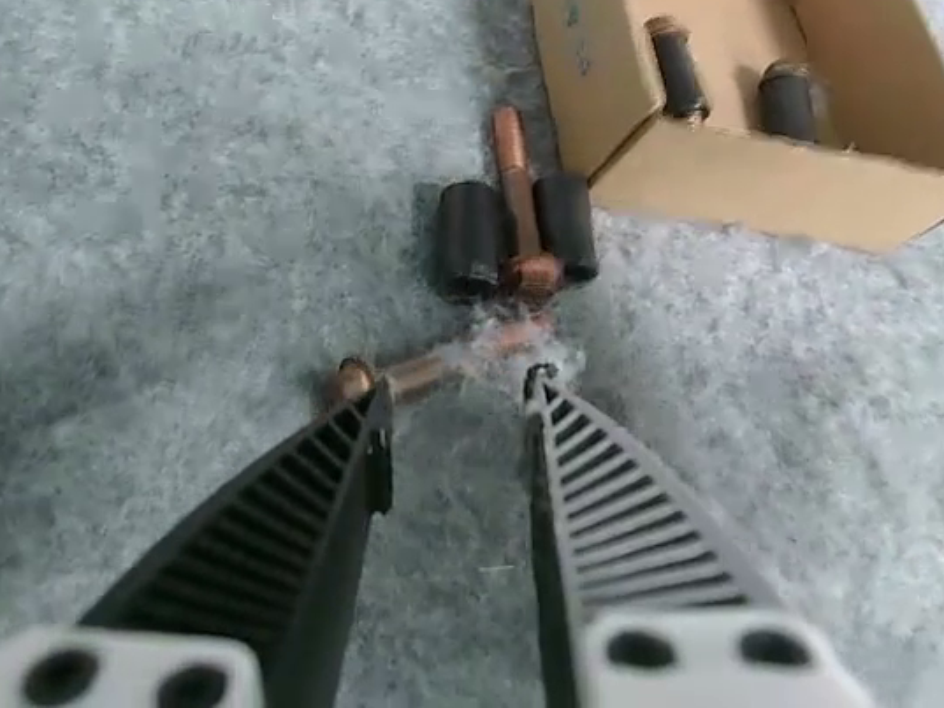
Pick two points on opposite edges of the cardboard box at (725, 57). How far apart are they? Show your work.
Physical size ≈ 15.8 cm
Edges: (542, 57), (941, 57)
Size in the image = 941 - 542 = 399 px
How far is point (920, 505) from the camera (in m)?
0.257
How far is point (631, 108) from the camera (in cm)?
23.8
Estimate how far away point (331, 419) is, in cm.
11.8
